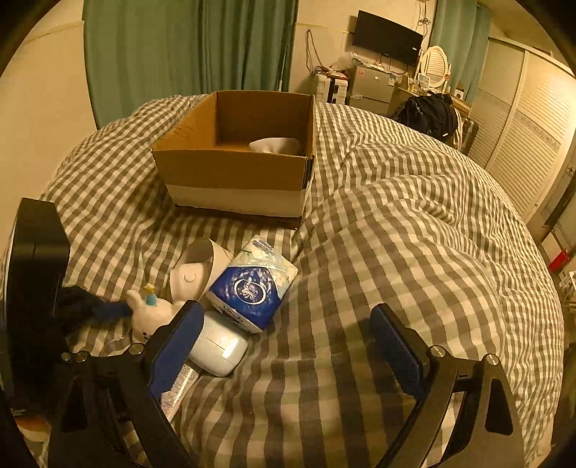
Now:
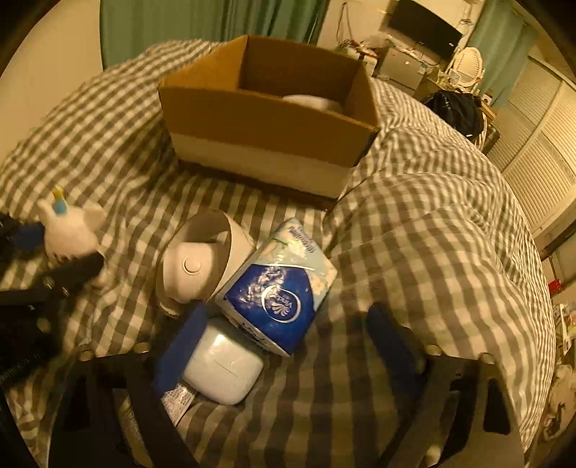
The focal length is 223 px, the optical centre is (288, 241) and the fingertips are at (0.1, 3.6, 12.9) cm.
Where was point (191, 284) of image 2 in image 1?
[190, 290]
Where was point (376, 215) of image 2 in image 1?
[329, 223]
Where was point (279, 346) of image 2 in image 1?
[252, 322]
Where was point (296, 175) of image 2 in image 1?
[264, 205]
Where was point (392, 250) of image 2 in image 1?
[337, 246]
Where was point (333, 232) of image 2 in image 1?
[299, 243]
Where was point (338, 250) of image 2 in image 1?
[302, 255]
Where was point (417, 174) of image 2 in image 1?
[372, 183]
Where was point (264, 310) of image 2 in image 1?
[237, 296]
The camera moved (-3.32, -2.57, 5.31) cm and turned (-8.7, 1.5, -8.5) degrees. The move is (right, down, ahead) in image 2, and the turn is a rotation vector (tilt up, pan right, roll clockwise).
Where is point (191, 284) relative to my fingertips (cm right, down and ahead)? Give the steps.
In image 1: (190, 290)
Lens distortion: small
Corrected for the turn = (190, 290) rotated by (8.7, -1.5, 8.5) degrees = (181, 241)
Shift in y = 241 − 284 = -43 px
Pixels from centre = 241 − 241 = 0 px
Depth = (focal length × move down − pixels from centre × move ahead) ÷ shift = (223 × (-2.57) − 0 × 5.31) ÷ (-43) = (-573.11 − 0) ÷ (-43) = -573.11 ÷ (-43) = 13.3 cm
Right of the camera ≈ -6.3 cm
Down from the camera ≈ 2.8 cm
Offset = (right, down, depth) − fingertips = (-6.3, 2.8, 13.3) − (0.1, 3.6, 12.9) = (-6.4, -0.8, 0.4) cm
Would the fingertips close on that exact spot? no
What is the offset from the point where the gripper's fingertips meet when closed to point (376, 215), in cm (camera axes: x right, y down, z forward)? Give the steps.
In image 1: (329, 223)
Lens distortion: too large to triangulate
Depth by eye ≈ 18.5 cm
Right of the camera ≈ 7.8 cm
Down from the camera ≈ -2.3 cm
Offset = (right, down, depth) − fingertips = (7.8, -2.3, 18.5) − (0.1, 3.6, 12.9) = (7.7, -5.9, 5.6) cm
Would the fingertips close on that exact spot? no
